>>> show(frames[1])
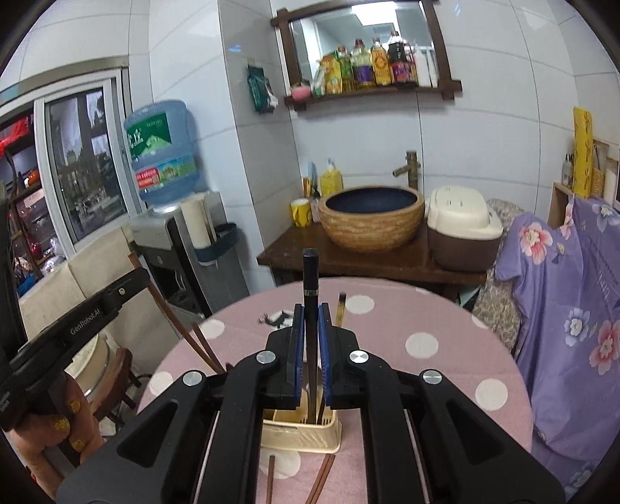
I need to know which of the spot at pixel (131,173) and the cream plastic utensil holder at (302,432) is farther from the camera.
The spot at pixel (131,173).

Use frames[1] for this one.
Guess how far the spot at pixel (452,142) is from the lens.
About 31.0 inches.

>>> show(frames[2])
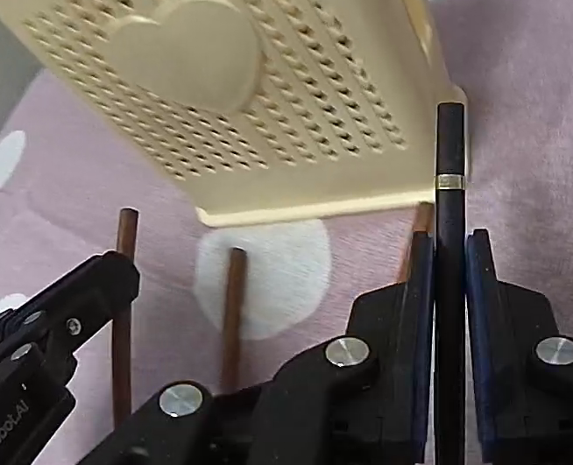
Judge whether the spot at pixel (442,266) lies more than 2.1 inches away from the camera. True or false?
True.

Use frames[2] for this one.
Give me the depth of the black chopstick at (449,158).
About 4.9 inches.

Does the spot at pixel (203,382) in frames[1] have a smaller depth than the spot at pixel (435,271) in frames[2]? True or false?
True.

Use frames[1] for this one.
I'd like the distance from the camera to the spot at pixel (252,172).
About 32.5 inches.

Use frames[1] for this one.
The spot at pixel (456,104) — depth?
About 27.4 inches.

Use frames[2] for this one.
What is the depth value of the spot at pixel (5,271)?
About 13.4 inches.

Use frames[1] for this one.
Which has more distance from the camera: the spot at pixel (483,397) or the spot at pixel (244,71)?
The spot at pixel (244,71).

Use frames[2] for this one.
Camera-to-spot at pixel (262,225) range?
About 9.7 inches.

